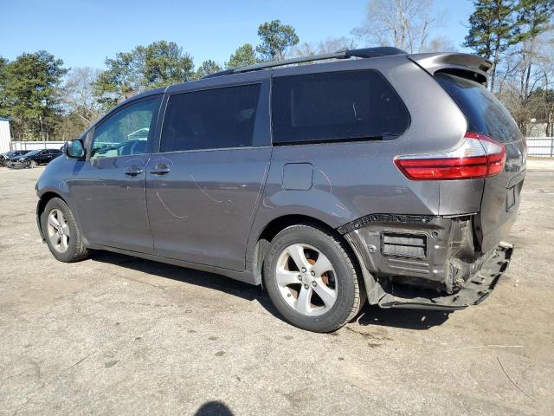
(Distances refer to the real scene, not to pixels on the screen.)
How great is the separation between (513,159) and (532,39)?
46.5 metres

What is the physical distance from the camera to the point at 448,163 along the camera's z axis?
106 inches

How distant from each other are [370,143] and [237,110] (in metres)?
1.28

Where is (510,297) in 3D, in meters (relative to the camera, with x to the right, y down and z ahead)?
(2.07, 0.80, 3.99)

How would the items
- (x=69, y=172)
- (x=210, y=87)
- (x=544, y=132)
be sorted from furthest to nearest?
(x=544, y=132) > (x=69, y=172) > (x=210, y=87)

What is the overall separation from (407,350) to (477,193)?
117 centimetres

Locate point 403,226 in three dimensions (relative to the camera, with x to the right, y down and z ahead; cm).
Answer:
(80, 12, 284)

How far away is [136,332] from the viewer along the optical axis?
11.4ft

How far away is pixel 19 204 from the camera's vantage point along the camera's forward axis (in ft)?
36.3

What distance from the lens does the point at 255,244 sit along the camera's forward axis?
3551mm

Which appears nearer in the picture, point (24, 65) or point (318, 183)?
point (318, 183)

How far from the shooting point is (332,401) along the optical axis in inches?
99.3

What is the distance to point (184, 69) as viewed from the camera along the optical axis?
62031 mm

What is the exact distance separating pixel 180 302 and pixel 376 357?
186 centimetres

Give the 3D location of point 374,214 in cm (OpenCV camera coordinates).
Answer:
(63, 4, 292)

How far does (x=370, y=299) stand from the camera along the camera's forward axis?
307cm

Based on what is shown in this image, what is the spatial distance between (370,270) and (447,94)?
1.24 m

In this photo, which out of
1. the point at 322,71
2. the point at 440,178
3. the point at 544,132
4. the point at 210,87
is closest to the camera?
the point at 440,178

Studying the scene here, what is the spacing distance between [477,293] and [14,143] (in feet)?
162

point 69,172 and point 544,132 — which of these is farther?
point 544,132

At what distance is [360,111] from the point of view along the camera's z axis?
3.08 meters

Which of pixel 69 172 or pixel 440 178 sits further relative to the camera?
pixel 69 172

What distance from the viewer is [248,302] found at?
13.2ft
